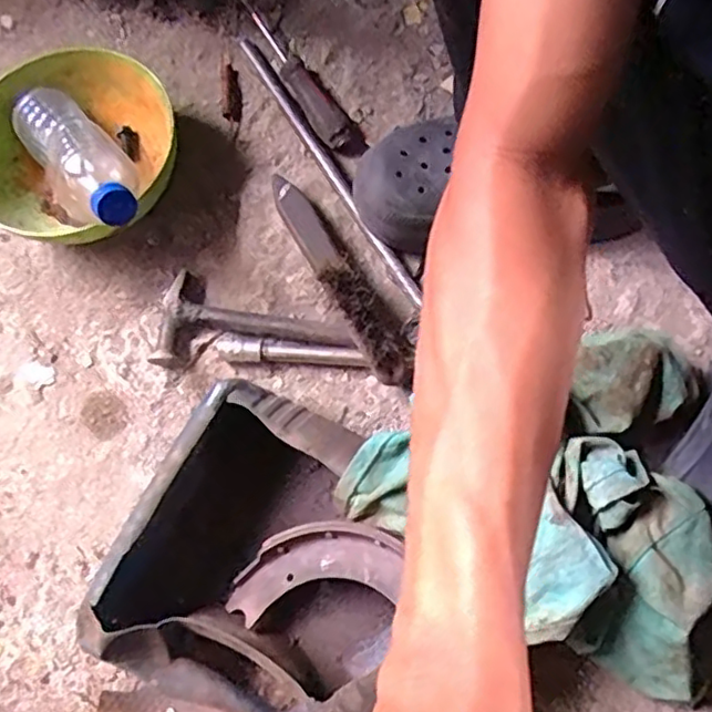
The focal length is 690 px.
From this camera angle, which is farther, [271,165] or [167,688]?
[271,165]

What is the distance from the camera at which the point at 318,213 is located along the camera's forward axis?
0.651m

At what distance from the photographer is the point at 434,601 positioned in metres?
0.259

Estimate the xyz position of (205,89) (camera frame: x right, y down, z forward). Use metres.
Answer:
(-0.153, -0.272, 0.696)

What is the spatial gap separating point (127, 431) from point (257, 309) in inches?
6.35

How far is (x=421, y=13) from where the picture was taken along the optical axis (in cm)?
68.9

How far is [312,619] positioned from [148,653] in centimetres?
13.3

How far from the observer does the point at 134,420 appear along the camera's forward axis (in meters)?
0.632

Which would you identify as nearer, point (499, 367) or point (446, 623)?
point (446, 623)

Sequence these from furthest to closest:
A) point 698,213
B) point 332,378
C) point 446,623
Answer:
point 332,378 → point 698,213 → point 446,623

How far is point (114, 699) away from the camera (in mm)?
488

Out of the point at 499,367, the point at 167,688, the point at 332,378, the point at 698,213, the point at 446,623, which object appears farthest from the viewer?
the point at 332,378

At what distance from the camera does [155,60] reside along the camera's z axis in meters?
0.695

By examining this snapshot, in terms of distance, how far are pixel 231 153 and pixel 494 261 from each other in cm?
45.8

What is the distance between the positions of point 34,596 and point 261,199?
405mm

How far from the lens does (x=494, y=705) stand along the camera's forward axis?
23.8cm

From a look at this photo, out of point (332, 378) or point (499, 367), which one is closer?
point (499, 367)

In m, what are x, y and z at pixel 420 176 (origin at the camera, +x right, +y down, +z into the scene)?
(0.056, -0.157, 0.596)

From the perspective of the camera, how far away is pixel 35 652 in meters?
0.587

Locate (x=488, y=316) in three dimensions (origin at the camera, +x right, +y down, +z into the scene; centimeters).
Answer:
(5.6, -1.7, 28.7)

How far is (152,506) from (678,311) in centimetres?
48.5

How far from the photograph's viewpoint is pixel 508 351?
28.1 centimetres

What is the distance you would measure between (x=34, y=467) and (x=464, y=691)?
0.507 meters
